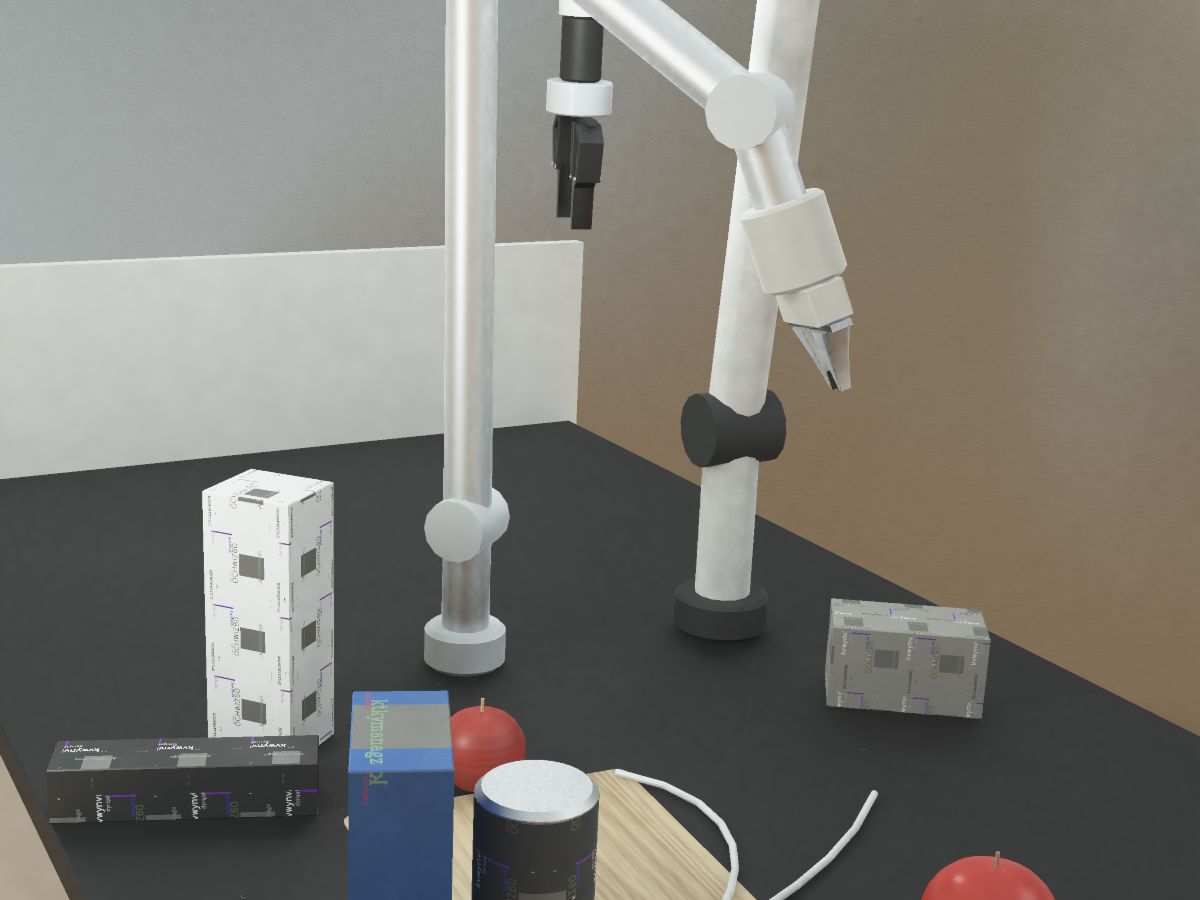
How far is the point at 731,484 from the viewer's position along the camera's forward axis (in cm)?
146.9

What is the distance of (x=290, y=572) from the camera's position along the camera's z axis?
1.18 m

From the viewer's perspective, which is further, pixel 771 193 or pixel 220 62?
pixel 220 62

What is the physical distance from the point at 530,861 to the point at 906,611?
1.784 ft

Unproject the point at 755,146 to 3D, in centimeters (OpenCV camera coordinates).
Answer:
(11.2, -21.9, 119.5)

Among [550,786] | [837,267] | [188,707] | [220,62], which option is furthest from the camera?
[220,62]

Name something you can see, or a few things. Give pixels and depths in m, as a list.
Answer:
- box (183, 778): 1.134 m

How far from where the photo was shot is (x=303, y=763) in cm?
114.4

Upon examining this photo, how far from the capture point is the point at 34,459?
1886 millimetres

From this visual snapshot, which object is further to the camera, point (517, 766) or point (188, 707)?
point (188, 707)

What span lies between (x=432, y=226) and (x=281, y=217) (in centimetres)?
56.3

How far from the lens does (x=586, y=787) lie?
0.97 meters

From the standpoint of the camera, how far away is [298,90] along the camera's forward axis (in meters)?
4.49

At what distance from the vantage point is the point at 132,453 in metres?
1.94

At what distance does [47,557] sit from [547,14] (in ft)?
8.62

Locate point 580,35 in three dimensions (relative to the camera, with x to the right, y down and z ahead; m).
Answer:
(-0.020, -0.419, 1.671)

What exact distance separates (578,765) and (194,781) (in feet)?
0.94

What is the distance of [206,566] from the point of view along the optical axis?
47.51 inches
